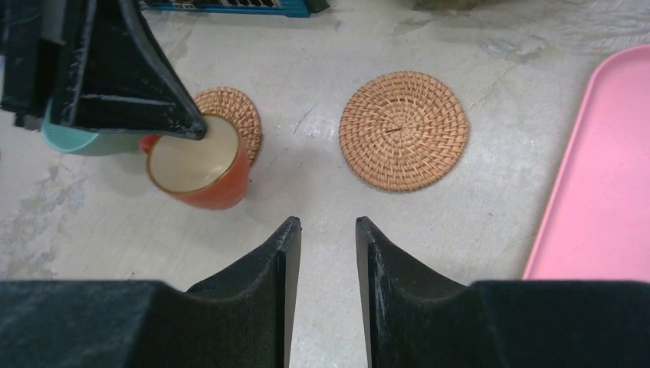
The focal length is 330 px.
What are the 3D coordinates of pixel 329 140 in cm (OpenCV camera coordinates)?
(-0.1, -4.2, 28.3)

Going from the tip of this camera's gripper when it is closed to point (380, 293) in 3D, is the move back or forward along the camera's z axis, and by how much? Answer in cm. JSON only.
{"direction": "back", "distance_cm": 7.0}

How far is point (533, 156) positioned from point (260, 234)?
21.7 centimetres

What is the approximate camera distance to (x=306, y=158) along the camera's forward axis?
285 millimetres

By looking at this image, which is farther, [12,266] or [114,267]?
[12,266]

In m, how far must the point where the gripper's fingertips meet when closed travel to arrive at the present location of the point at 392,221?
0.114

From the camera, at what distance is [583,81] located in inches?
9.26

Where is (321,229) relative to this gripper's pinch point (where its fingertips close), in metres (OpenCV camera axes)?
(-0.006, 0.017, 0.118)

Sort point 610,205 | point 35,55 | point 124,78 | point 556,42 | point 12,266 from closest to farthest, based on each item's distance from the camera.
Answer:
point 35,55 < point 124,78 < point 610,205 < point 556,42 < point 12,266

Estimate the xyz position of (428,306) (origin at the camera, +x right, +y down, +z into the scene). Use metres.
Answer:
(0.013, 0.015, 0.043)

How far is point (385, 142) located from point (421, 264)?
180mm

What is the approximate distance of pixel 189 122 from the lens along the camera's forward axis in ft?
0.735

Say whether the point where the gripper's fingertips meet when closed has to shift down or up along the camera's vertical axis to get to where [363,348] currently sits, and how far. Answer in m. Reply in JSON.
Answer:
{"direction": "down", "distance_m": 0.099}

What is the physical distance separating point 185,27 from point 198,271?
264 mm

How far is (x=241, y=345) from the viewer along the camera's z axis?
0.190 ft

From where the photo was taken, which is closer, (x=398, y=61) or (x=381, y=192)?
(x=381, y=192)

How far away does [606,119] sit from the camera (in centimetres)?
22.2

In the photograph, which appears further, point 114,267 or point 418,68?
point 114,267

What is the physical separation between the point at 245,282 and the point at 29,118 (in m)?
0.156

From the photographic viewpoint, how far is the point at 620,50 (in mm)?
233

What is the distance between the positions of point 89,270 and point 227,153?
0.714 feet

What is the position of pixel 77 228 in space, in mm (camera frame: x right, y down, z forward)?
(-267, 40, 345)

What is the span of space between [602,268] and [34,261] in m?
0.509

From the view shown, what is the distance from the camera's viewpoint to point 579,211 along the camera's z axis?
0.702 ft

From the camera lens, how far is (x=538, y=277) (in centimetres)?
21.1

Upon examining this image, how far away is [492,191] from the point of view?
23.6 cm

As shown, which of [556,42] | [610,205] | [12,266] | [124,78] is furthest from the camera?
[12,266]
